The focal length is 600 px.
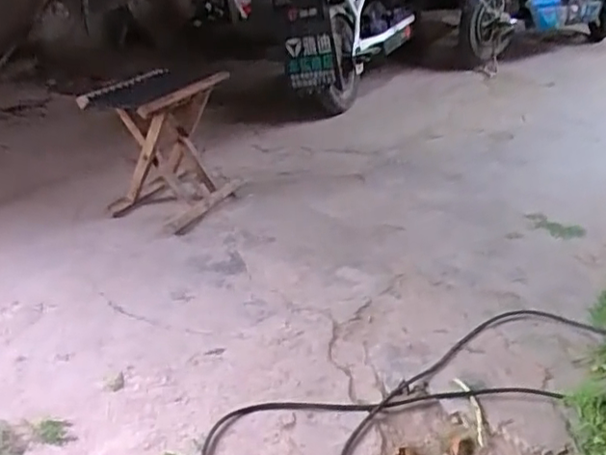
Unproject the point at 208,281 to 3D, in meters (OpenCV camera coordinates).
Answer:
(-0.213, 0.123, 1.352)

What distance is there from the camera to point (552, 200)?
1617 mm

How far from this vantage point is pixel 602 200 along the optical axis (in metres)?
1.620

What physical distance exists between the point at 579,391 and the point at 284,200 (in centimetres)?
85.4

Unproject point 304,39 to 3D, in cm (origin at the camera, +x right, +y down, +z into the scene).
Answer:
(0.7, -65.8, 208.9)

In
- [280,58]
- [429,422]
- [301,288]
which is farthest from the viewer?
[280,58]

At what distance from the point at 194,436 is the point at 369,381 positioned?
324mm

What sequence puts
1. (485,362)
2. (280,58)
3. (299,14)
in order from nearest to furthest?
(485,362) → (299,14) → (280,58)

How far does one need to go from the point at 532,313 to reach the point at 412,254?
29.5cm

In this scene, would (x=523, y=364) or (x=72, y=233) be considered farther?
(x=72, y=233)

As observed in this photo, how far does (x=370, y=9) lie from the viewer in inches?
95.61

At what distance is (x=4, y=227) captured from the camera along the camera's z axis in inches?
67.96

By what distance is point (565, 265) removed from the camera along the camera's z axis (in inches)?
53.22

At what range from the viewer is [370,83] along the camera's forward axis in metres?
2.562

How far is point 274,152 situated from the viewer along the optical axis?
1.975 meters

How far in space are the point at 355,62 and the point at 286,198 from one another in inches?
35.20

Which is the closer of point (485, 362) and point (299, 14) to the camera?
point (485, 362)

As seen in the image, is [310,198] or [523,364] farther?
[310,198]

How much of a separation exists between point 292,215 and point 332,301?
0.335m

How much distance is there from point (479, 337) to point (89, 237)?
1070mm

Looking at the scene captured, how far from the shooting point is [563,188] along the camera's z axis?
167.6 centimetres

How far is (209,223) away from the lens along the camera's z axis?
1.565 meters

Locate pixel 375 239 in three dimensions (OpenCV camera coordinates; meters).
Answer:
(0.177, 0.029, 1.463)
